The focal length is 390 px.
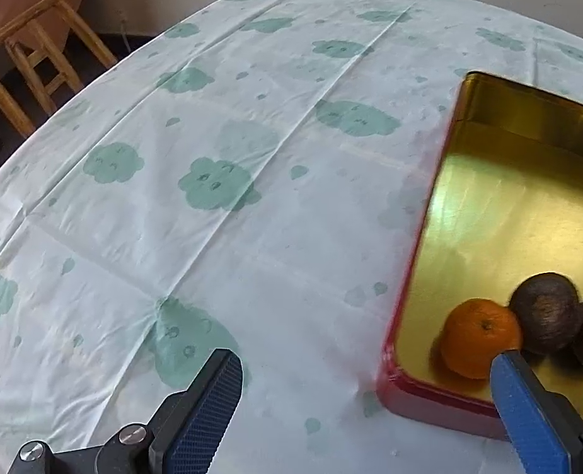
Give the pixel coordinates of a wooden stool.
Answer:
[35,57]

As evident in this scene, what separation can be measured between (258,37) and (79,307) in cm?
33.5

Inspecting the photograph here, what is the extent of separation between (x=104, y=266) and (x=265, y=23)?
1.150 ft

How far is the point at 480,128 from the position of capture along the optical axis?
0.870 ft

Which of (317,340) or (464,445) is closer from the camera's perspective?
(464,445)

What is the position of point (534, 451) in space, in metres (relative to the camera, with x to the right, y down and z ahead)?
(0.053, 0.050, 0.066)

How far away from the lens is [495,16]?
0.423 meters

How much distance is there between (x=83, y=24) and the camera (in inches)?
33.98

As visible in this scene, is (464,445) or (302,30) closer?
(464,445)

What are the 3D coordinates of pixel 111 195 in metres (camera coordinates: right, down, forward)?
(-0.133, -0.031, 0.263)

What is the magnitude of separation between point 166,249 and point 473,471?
0.664ft

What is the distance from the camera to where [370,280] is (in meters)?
0.200

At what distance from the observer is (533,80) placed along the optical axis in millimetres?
317

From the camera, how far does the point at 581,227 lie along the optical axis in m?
0.204

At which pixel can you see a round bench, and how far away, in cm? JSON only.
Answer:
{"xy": [256, 227], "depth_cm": 23.0}

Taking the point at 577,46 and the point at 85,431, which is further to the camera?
the point at 577,46

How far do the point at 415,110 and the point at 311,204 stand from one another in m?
0.129

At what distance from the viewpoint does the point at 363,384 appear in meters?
0.167

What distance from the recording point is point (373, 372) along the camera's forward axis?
170 millimetres
